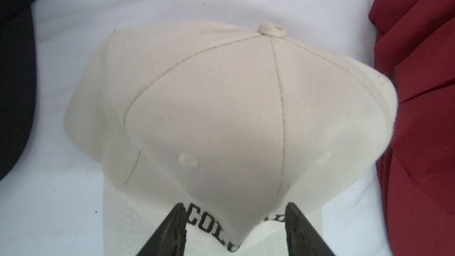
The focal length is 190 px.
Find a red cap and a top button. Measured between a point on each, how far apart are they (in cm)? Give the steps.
Red cap: at (438, 13), depth: about 15.2 cm
Top button: at (271, 29), depth: about 9.2 cm
Offset across the image: about 15.1 cm
Depth offset = 15.2 - 9.2 = 6.0 cm
Total distance = sqrt(offset across the image^2 + depth offset^2) = sqrt(15.1^2 + 6.0^2) = 16.2 cm
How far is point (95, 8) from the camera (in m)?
0.151
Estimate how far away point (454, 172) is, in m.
0.137
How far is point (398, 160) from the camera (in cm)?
16.7
